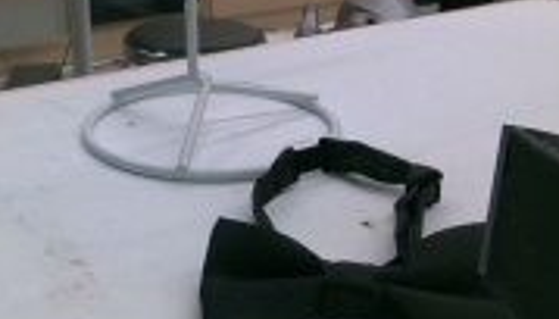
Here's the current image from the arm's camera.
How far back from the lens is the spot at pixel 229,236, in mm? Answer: 229 mm
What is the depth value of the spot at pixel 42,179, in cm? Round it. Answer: 30 cm
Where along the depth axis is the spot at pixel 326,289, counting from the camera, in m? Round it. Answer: 0.22 m
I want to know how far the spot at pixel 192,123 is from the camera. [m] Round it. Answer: 0.35 m
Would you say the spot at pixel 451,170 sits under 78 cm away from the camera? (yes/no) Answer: yes
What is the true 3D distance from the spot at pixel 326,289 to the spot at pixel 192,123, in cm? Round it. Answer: 15 cm
